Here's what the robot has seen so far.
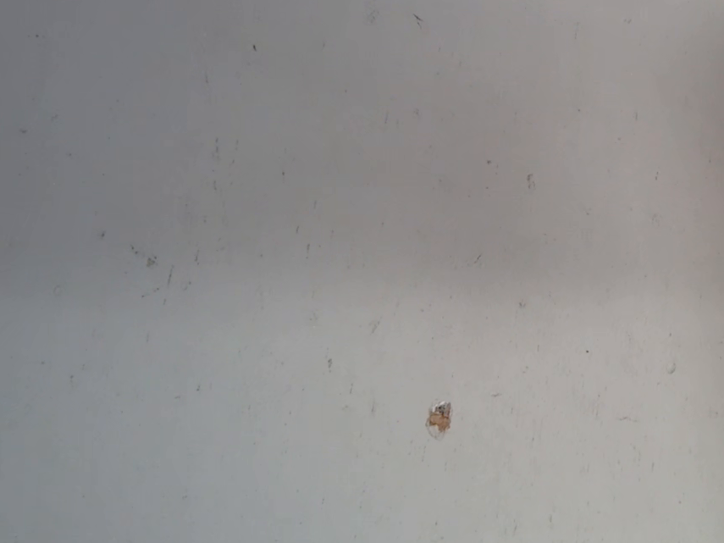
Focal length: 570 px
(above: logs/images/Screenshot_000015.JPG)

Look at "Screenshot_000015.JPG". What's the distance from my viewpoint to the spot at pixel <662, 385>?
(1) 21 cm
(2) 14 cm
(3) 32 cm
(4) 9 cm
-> 1
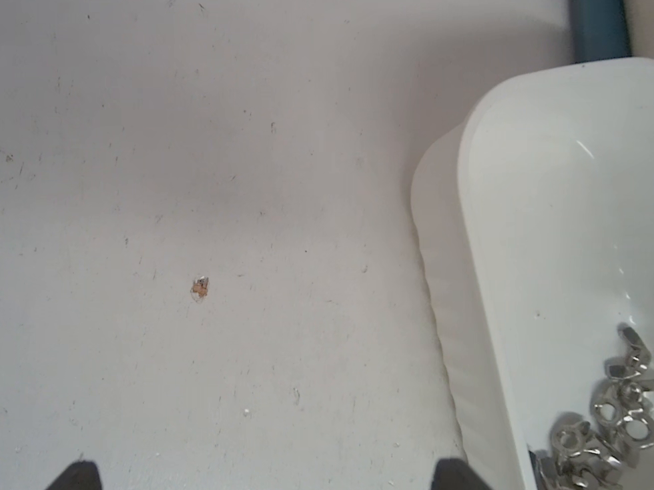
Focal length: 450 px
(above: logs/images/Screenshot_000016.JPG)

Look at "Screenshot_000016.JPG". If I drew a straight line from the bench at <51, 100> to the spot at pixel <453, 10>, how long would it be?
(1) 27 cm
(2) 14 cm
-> 1
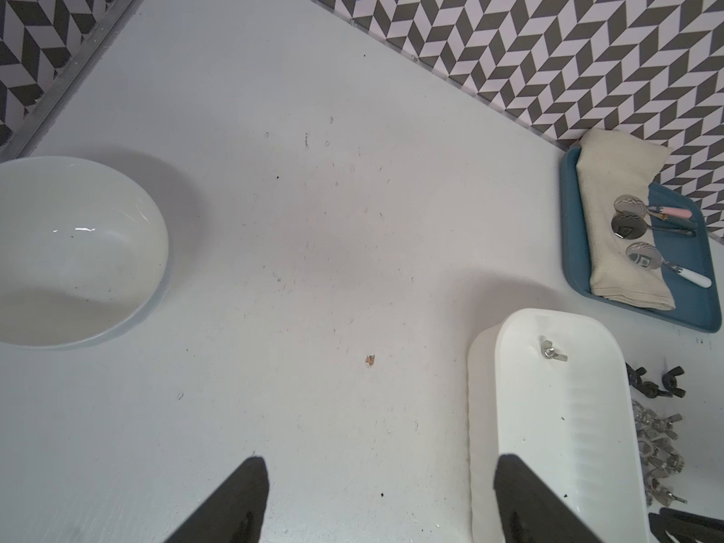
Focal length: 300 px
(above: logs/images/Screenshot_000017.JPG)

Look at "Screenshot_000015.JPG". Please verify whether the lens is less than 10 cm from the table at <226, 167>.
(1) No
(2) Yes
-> 1
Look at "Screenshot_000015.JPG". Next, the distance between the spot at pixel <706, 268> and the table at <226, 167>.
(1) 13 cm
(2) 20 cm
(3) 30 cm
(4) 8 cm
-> 2
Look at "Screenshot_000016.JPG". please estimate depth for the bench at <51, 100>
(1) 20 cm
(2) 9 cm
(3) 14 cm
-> 1
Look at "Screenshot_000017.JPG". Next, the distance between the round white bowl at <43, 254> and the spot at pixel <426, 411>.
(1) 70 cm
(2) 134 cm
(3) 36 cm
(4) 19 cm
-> 3
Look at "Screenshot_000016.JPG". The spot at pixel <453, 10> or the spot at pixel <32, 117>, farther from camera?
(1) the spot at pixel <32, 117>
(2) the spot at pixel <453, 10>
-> 2
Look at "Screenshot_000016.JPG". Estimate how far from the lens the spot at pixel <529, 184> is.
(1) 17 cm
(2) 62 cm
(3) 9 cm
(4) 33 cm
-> 4
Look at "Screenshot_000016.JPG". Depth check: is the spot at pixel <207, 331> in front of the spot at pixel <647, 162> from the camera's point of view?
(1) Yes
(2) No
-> 1
